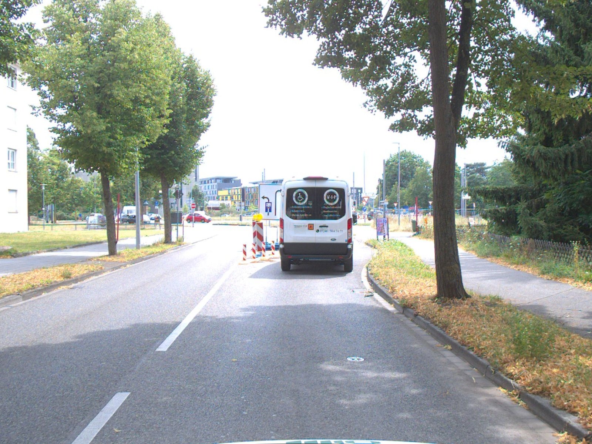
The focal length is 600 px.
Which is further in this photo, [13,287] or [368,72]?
[13,287]

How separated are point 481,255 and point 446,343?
42.3 ft

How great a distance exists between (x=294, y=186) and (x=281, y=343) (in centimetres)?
867

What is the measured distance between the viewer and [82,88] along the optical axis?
62.5 ft

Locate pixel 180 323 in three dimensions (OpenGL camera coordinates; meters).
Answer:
(-1.61, -1.34, -8.32)

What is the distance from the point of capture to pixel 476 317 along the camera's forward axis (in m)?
7.97

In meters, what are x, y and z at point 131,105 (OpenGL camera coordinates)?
(-5.18, 3.50, -18.87)

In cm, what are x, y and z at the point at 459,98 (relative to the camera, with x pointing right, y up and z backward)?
(267, 193, -973)

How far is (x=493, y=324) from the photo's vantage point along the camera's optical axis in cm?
735

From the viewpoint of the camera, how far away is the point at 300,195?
15.4 meters

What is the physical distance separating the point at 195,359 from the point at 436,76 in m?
5.61

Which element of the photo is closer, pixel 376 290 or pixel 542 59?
pixel 542 59

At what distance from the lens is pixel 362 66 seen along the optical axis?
10.3 metres

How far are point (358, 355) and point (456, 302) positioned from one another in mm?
2984

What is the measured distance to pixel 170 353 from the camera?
6.50 meters

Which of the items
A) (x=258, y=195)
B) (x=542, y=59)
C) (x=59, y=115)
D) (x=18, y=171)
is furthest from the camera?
(x=18, y=171)

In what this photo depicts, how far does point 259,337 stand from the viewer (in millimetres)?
7399

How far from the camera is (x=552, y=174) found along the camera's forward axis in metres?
20.8

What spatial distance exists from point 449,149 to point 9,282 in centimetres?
966

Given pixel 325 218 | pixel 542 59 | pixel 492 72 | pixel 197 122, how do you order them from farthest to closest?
1. pixel 197 122
2. pixel 325 218
3. pixel 492 72
4. pixel 542 59

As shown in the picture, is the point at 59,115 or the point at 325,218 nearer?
the point at 325,218

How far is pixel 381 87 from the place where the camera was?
11.2 metres

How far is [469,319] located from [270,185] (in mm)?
20098
